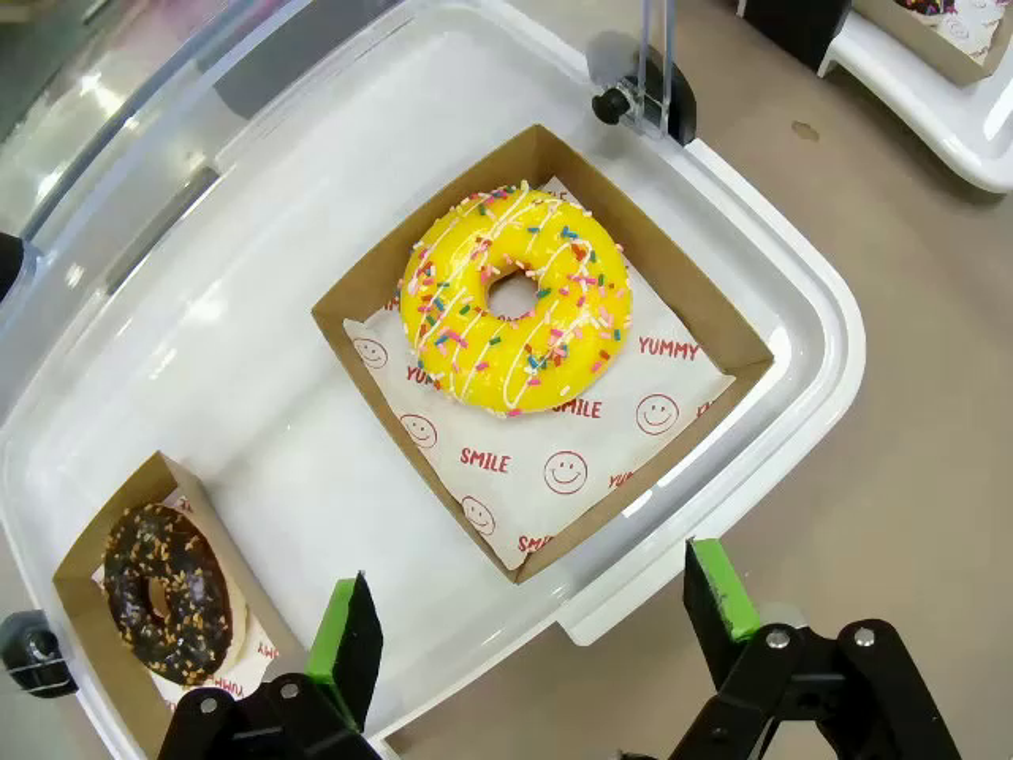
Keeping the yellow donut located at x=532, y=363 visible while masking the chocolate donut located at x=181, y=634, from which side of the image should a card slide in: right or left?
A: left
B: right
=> A
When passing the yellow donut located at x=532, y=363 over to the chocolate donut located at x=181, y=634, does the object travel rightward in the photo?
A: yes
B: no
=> B
